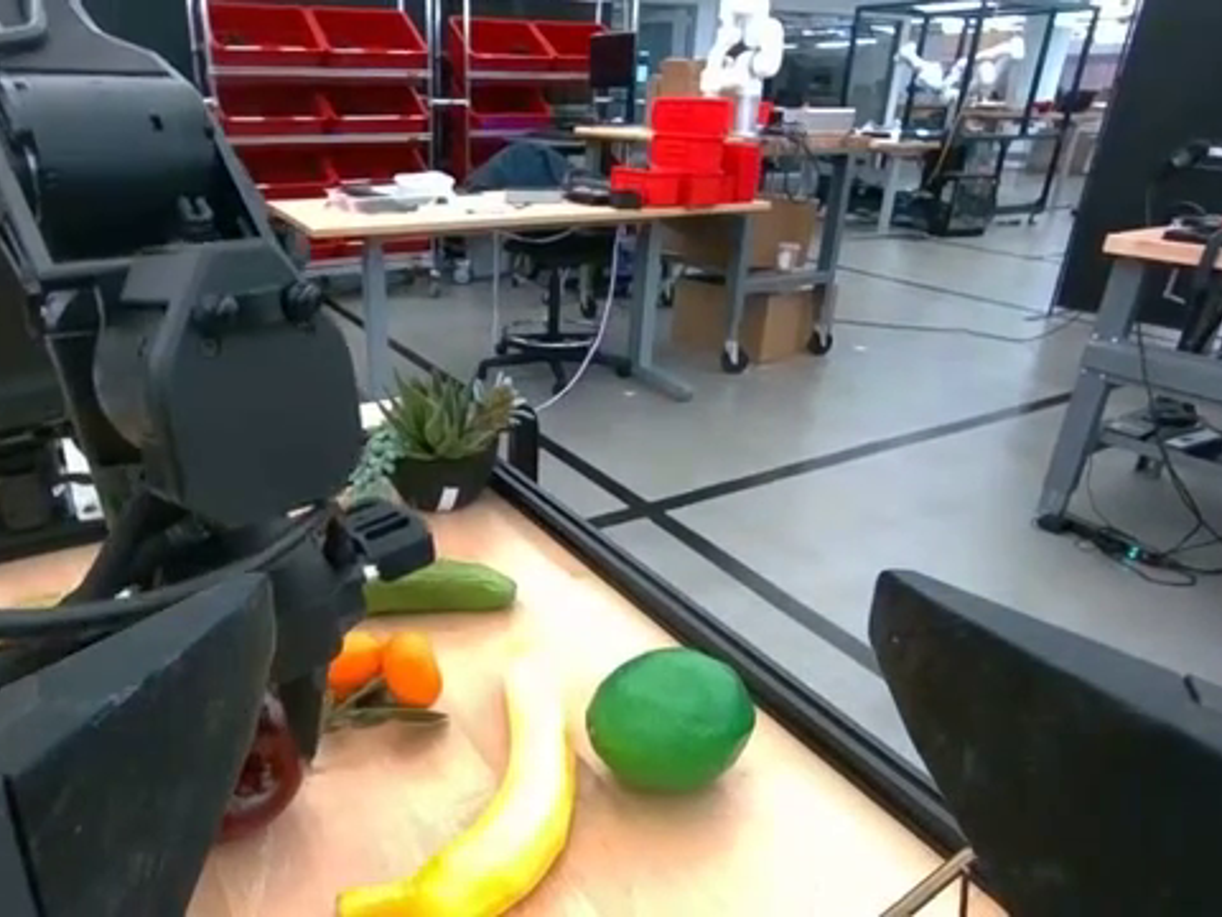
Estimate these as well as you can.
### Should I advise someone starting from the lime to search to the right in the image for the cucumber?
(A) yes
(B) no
B

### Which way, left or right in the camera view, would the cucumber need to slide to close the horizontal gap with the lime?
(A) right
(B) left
A

